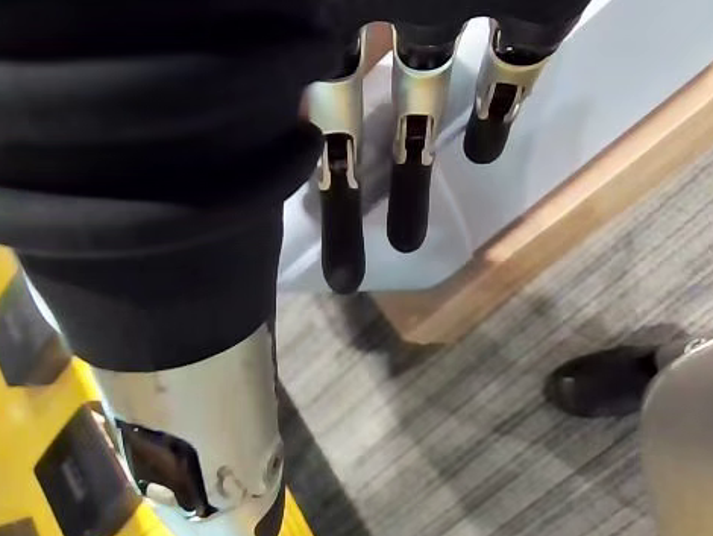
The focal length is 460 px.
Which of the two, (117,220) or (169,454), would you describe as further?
(169,454)

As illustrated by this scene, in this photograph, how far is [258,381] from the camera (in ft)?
0.24

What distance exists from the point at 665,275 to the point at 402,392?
1.143ft

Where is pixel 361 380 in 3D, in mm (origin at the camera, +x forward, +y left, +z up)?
(659, -8, -159)

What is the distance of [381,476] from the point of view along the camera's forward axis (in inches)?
24.70

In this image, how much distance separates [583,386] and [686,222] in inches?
8.77

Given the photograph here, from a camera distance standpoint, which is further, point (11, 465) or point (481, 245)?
point (11, 465)

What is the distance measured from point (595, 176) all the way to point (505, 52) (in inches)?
14.27

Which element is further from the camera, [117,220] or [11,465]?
[11,465]

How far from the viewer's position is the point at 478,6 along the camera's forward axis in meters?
0.07

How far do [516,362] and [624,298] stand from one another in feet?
0.48

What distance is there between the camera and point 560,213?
42.5 centimetres

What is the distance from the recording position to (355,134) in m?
0.12

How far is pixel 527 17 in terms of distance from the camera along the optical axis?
73 millimetres

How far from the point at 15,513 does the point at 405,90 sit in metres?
0.71

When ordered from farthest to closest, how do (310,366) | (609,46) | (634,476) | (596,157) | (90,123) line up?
(310,366) > (634,476) > (596,157) > (609,46) > (90,123)

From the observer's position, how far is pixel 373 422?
643mm

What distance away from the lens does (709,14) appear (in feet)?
0.96

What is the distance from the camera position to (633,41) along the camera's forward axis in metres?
0.26

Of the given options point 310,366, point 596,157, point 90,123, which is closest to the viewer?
point 90,123

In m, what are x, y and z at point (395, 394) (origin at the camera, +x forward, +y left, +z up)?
(0.637, -0.054, -0.172)

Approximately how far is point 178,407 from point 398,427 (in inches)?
23.59

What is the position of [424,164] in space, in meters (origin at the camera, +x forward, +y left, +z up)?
(0.144, -0.021, 0.033)
